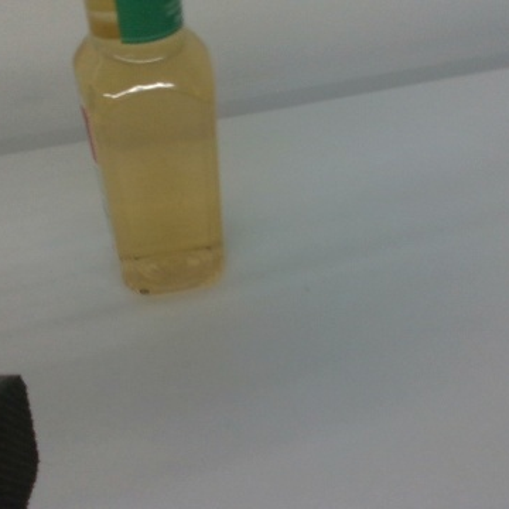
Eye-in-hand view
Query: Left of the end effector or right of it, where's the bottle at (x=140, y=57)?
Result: Left.
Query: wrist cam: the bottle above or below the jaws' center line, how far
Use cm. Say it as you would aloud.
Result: Up five centimetres.
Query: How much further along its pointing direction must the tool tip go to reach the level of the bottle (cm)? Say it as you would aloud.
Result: Nineteen centimetres.
